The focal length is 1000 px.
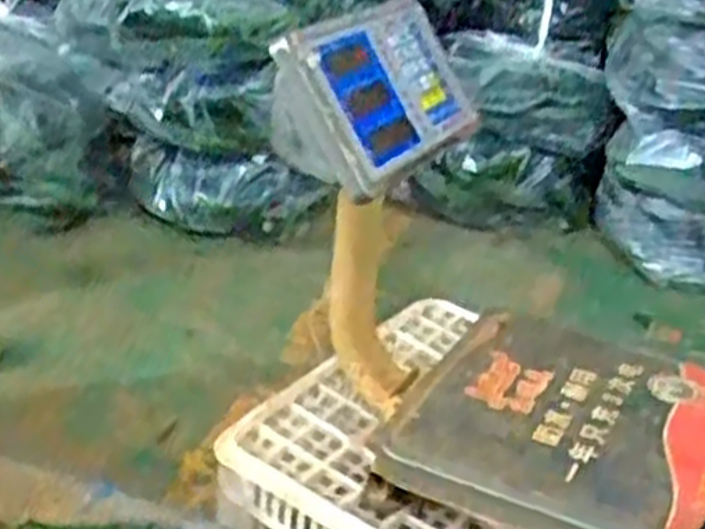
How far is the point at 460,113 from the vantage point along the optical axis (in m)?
0.963

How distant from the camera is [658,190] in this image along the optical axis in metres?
1.718

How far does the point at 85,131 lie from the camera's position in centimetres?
181.4

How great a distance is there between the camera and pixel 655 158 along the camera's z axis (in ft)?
5.673

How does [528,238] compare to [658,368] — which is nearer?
[658,368]

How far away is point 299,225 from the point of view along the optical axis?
1.736 metres

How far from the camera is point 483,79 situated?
186.6 cm

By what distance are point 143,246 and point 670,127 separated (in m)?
0.941

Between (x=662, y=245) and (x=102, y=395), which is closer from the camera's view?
(x=102, y=395)

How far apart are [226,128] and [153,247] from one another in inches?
9.98

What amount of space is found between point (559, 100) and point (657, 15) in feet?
0.753

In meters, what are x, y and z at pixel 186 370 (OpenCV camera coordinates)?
(-0.250, 0.160, 1.542)

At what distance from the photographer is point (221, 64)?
1.622 meters

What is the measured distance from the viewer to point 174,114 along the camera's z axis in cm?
169.8

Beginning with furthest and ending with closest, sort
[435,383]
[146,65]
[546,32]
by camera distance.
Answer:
[546,32] → [146,65] → [435,383]

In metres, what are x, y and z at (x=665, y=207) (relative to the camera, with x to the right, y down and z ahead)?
(0.547, -0.100, 1.723)

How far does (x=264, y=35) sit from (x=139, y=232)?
41.8cm

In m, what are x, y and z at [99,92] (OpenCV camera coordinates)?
(-0.508, -0.347, 2.061)

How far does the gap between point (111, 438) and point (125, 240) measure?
1.587ft

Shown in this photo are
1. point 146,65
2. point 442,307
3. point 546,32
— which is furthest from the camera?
point 546,32

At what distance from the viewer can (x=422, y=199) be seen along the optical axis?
195.0 cm

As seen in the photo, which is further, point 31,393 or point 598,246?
point 598,246

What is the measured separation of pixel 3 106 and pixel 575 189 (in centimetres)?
102.5
